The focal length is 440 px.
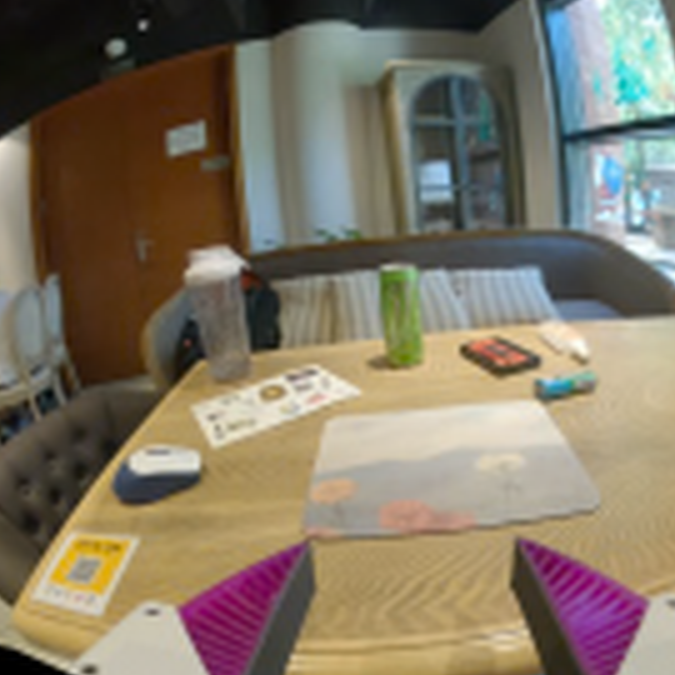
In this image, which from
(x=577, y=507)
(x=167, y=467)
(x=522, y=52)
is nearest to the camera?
(x=577, y=507)

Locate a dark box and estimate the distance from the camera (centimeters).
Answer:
[502,352], 62.0 centimeters

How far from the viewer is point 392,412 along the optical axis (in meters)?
0.525

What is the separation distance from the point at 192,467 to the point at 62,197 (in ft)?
11.862

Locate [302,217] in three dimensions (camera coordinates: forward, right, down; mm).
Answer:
(2992, -260, -843)

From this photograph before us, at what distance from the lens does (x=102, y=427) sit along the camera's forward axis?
0.872 m

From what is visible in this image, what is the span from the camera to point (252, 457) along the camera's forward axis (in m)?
0.471

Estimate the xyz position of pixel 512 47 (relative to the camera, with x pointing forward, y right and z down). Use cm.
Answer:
(235.6, 110.4, -206.9)

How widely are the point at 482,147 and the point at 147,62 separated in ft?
9.054

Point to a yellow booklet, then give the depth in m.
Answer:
(77,577), 0.299 m

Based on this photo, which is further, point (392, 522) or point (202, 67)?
point (202, 67)

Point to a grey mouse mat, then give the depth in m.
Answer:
[452, 462], 0.399 m

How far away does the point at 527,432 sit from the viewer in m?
0.426

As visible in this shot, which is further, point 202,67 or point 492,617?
point 202,67

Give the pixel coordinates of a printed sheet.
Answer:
[272,402]

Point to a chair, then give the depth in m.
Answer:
(52, 457), 0.743 m

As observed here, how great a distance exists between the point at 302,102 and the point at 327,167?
53.2 centimetres

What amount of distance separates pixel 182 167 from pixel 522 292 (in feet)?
8.845

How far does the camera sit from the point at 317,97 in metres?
2.748

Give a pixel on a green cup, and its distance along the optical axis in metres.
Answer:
(402, 312), 0.637 metres

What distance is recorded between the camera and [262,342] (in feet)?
4.710

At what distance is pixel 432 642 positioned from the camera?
0.215 metres

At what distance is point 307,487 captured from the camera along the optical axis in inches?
15.82
